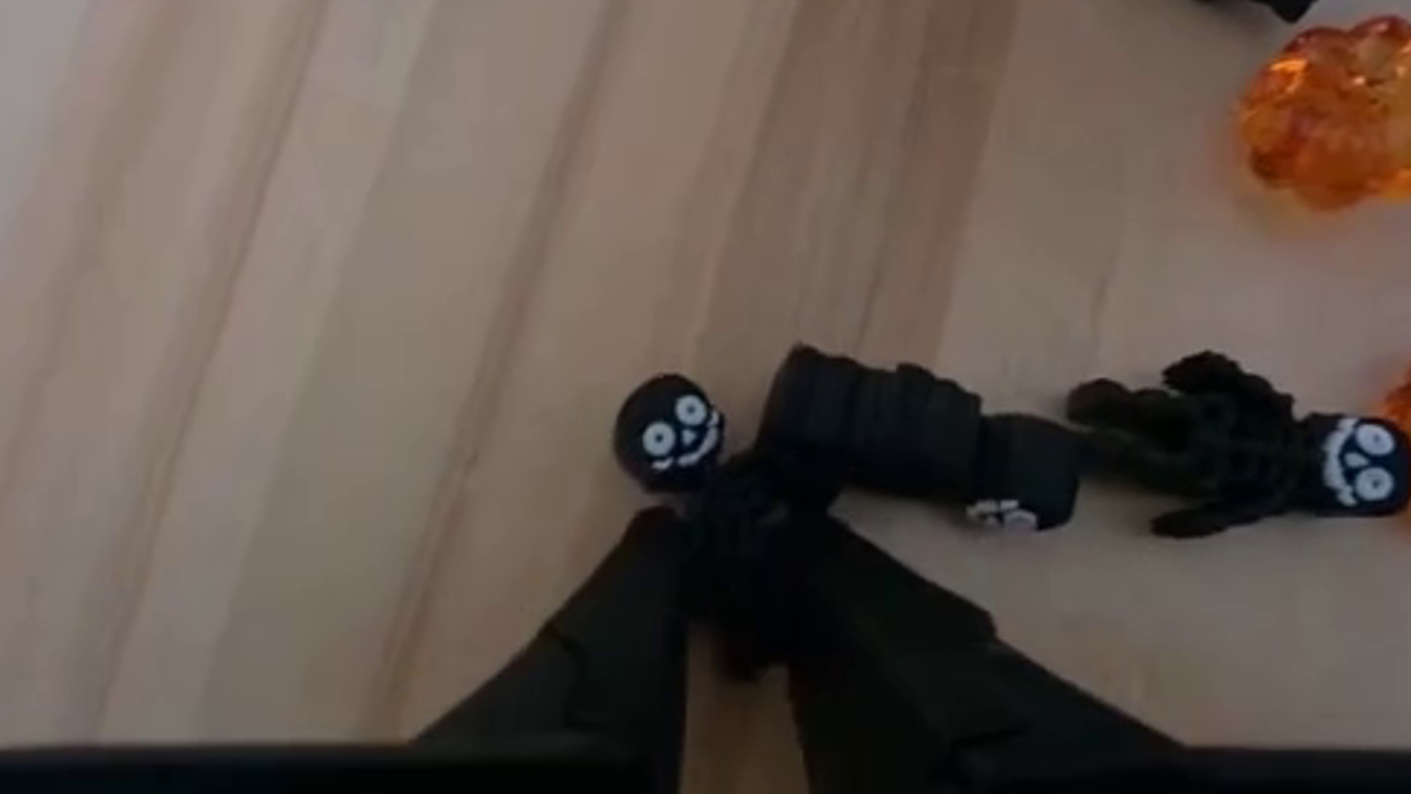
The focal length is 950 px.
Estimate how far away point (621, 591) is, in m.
0.082
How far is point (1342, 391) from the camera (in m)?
0.102
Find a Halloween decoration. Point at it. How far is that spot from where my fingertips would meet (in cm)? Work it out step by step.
Where the fingertips would meet: pixel (756, 562), depth ~ 11.0 cm
Halloween decoration: pixel (1202, 437), depth ~ 9.6 cm
Ahead = object depth - fingertip depth = 9.6 - 11.0 = -1.4 cm
Right of the fingertips ~ 4.4 cm
Down from the fingertips ~ -1.5 cm
Total distance = sqrt(ahead**2 + right**2 + down**2) = sqrt((-1.4)**2 + 4.4**2 + (-1.5)**2) = 4.9 cm
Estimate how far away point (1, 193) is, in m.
0.109
